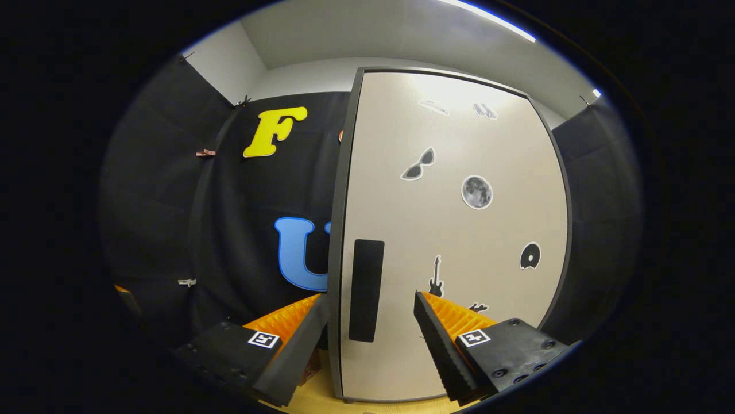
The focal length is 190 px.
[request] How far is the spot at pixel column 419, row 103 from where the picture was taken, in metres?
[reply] 0.234 m.
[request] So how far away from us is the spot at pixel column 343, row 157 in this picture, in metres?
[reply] 0.233 m.
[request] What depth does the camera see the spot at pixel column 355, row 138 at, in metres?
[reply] 0.235 m.
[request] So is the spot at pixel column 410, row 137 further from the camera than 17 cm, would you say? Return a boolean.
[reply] True
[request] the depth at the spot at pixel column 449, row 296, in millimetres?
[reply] 185 mm.
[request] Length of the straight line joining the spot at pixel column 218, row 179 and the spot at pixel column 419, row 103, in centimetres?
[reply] 94.7 cm.
